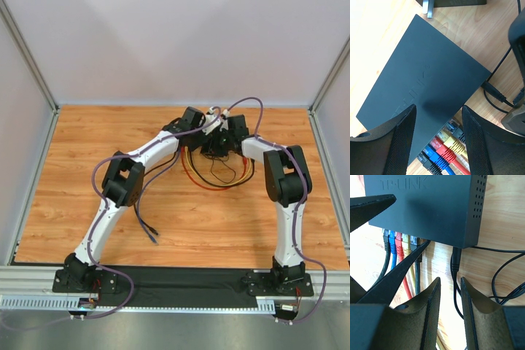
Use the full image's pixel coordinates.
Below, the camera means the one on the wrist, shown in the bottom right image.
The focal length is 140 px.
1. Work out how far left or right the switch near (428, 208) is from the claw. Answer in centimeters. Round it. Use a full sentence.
The side-to-side move that centers the gripper on the switch near (428, 208) is 2 centimeters to the left.
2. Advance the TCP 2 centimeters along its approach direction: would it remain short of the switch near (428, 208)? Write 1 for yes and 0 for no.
1
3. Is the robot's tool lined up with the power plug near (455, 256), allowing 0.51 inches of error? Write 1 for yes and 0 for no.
0
